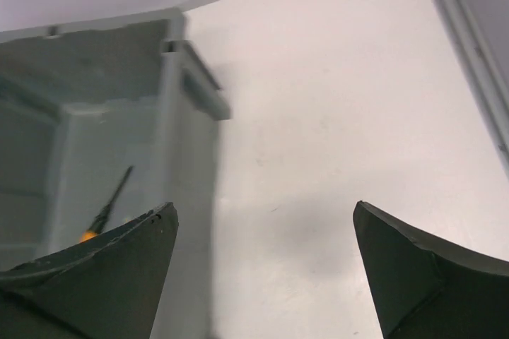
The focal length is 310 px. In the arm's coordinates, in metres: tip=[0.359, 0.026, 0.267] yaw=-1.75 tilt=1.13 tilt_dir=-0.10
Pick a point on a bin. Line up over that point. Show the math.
Bin: at (181, 135)
Going straight down, the gripper lands at: (304, 233)
Error right in the image ~ -0.107 m
Error up in the image ~ 0.088 m
Image right, in the arm's axes = (cos(yaw), sin(yaw)) = (cos(-1.75), sin(-1.75)) = (-0.178, -0.984)
Image up, in the arm's axes = (-sin(yaw), cos(yaw)) = (0.984, -0.178)
Move = error right * image right + error up * image up = -0.107 * (-0.178, -0.984) + 0.088 * (0.984, -0.178) = (0.106, 0.090) m
New position = tip + move = (0.359, 0.026) + (0.106, 0.090) = (0.465, 0.116) m
Length of the move = sqrt(0.106**2 + 0.090**2) = 0.139 m
Lined up before the move (within 0.02 m)? 0.139 >= 0.02, so no
